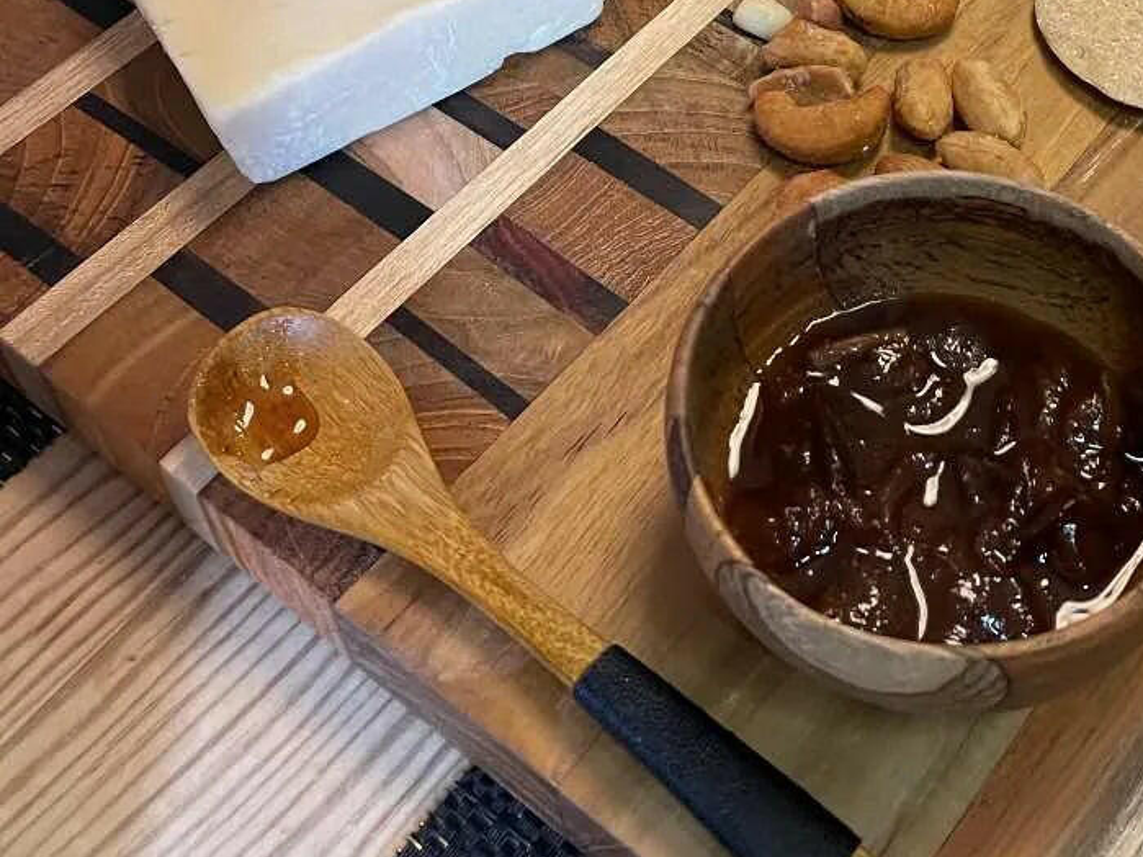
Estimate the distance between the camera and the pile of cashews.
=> 19.3 inches.
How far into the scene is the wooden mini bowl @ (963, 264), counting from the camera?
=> 16.9 inches.
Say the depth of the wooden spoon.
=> 16.9 inches.
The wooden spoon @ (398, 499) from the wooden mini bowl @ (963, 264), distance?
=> 3.7 inches.
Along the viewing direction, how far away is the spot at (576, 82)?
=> 19.5 inches.
